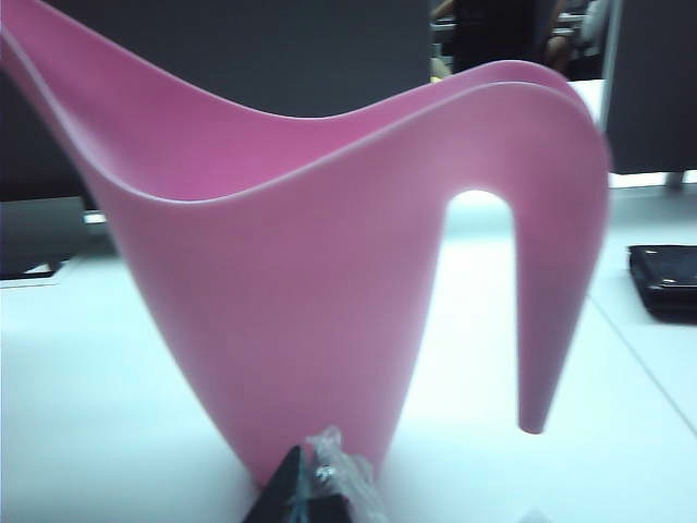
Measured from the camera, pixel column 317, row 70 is 0.523 metres away.
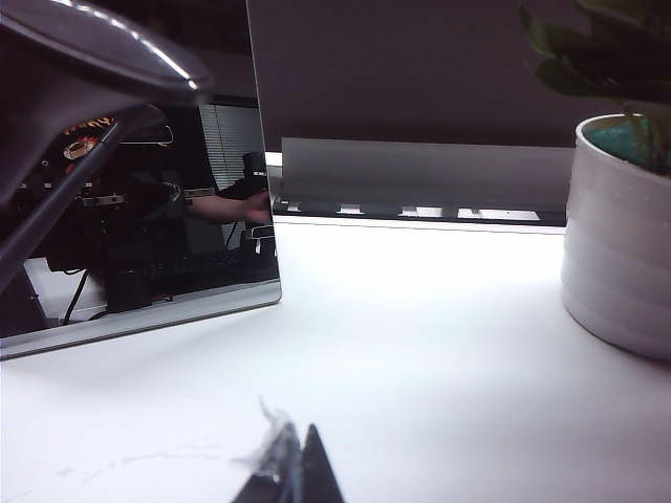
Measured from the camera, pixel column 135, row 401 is 0.288 metres away.
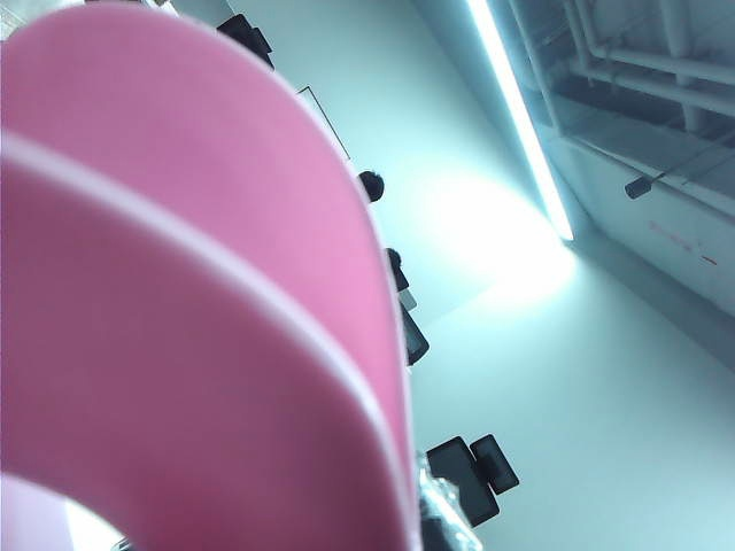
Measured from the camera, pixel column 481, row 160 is 4.532 metres away.
